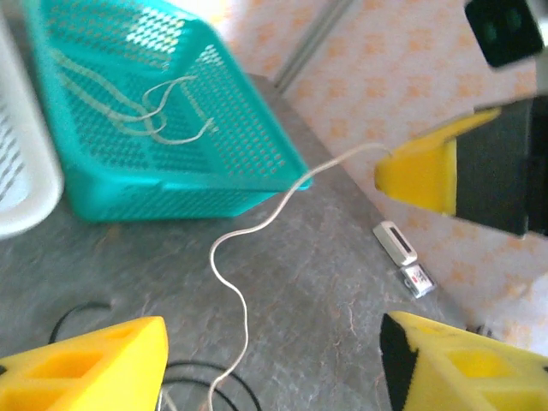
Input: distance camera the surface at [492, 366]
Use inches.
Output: 2.7
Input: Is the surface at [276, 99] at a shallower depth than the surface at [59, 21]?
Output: no
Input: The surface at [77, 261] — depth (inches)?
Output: 11.0
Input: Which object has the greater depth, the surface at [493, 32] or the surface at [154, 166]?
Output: surface at [154, 166]
